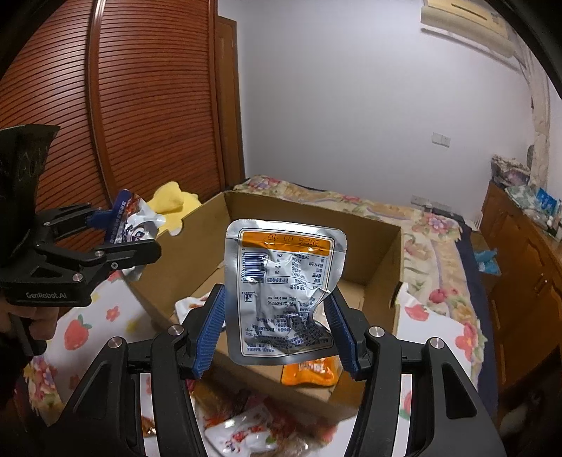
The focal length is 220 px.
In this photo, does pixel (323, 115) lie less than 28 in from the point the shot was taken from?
No.
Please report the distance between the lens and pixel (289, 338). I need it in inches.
4 in.
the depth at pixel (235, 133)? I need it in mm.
2017 mm.
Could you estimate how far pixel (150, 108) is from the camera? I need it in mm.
720 mm.
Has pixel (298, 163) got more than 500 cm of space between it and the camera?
No.
